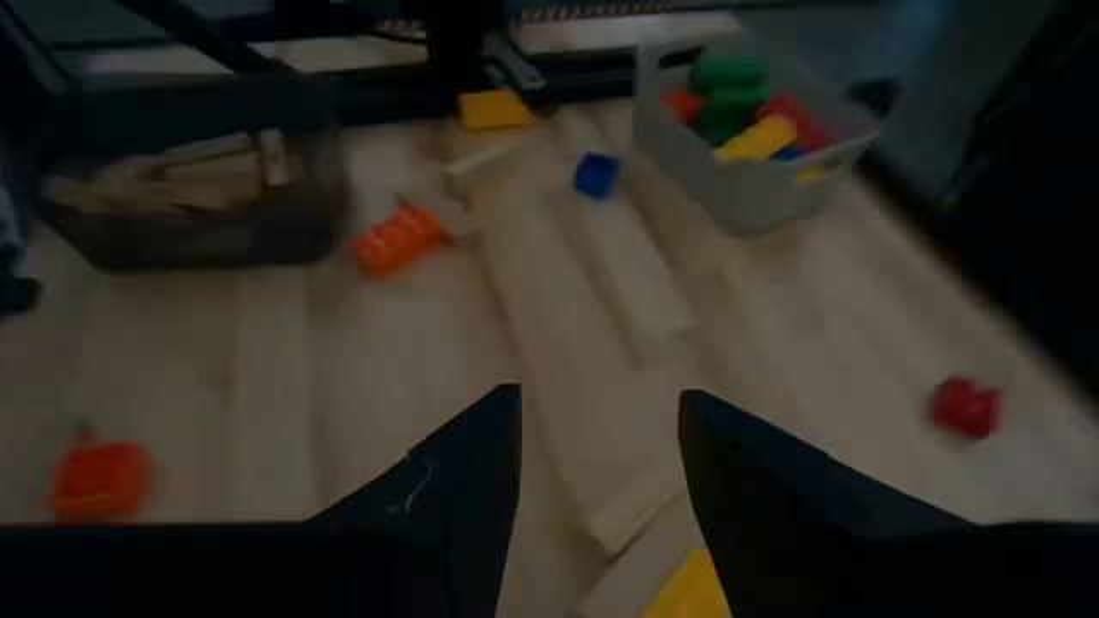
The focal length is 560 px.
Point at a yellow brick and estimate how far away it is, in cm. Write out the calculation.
Position in the image: (493, 110)
Opposite edges: (461, 112), (526, 106)
Apparent size = sqrt((526 - 461)^2 + (112 - 106)^2) = 65 px
True size ≈ 6.6 cm
Depth = focal length * true size / apparent size = 560 * 6.6 / 65 = 56.9 cm
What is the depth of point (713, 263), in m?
0.461
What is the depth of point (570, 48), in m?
0.670
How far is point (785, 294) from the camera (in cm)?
44.6
